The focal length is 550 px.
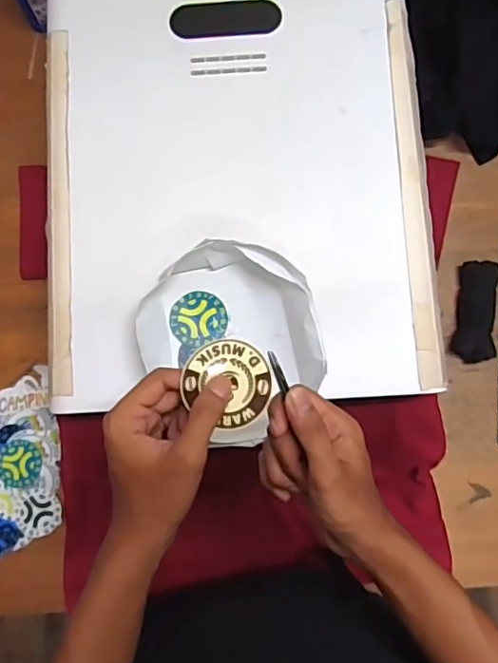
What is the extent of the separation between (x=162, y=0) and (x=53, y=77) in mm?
148

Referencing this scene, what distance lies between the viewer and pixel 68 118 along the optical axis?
0.58m

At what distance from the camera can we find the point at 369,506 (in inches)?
15.47

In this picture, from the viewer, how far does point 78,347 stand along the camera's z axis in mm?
551

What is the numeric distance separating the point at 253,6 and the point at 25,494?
2.077 ft

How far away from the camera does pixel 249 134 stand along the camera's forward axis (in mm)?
586

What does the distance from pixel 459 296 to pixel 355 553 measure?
434 millimetres

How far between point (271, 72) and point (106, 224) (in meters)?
0.24

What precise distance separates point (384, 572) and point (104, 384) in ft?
1.00

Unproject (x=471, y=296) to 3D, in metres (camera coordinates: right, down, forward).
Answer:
(0.286, -0.045, 0.712)

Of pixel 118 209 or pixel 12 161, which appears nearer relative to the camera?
pixel 118 209

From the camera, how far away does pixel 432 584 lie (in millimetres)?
393

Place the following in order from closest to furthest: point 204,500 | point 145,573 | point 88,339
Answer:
point 145,573 → point 88,339 → point 204,500

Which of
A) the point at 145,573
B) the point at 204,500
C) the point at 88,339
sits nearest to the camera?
the point at 145,573

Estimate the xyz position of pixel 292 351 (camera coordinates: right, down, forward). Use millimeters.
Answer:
(42, 20, 540)

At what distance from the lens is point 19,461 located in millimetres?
679

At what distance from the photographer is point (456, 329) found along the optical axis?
2.377 ft

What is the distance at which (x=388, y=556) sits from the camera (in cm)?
39.6

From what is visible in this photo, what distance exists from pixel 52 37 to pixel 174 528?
1.779 feet

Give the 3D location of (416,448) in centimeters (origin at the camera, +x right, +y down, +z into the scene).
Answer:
(19.7, 13.8, 65.3)

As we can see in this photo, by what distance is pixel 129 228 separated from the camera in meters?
0.56

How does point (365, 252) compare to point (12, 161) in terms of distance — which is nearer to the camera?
point (365, 252)

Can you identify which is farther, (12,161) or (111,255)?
(12,161)
